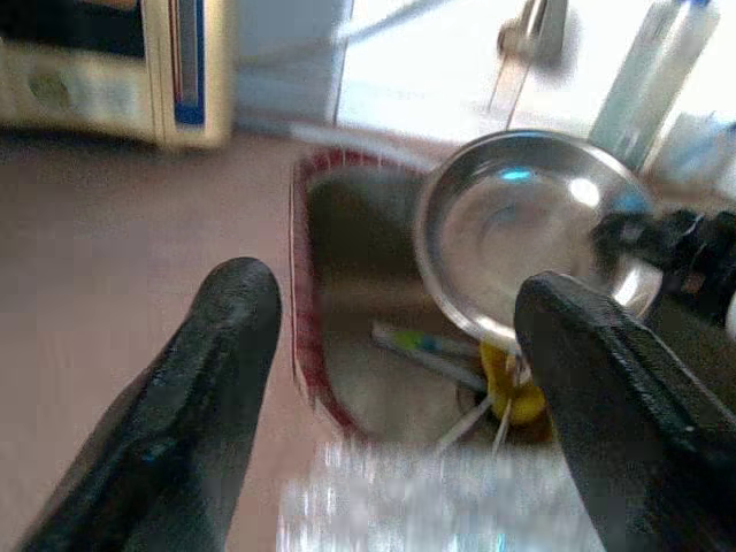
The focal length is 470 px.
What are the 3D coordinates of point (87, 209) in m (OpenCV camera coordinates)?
(-0.160, -0.038, 0.258)

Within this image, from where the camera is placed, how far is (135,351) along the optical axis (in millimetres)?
186

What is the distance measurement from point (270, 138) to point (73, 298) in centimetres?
24.0

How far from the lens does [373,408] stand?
14.88 inches

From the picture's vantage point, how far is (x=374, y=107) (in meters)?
0.477

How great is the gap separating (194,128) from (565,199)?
10.08 inches

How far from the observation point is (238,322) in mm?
76

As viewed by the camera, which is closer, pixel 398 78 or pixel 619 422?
pixel 619 422

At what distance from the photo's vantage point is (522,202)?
0.322 meters

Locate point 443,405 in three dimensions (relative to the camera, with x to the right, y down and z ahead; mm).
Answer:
(60, 111, 399)

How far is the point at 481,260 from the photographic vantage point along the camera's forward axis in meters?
0.306

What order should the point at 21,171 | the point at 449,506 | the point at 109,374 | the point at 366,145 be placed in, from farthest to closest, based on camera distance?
the point at 366,145 → the point at 21,171 → the point at 109,374 → the point at 449,506

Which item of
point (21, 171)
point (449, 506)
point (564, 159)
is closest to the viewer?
point (449, 506)

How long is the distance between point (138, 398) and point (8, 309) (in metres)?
0.176

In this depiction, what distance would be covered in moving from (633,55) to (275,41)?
0.349 meters

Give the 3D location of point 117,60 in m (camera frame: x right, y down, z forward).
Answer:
(-0.150, -0.127, 0.268)

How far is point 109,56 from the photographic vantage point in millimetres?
266

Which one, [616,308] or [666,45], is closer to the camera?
[616,308]

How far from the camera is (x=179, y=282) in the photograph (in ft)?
0.741

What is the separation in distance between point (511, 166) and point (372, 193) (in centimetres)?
14.7

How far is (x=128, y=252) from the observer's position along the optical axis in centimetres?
23.6

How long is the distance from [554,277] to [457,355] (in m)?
0.360

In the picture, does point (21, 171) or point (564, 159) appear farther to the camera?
point (564, 159)
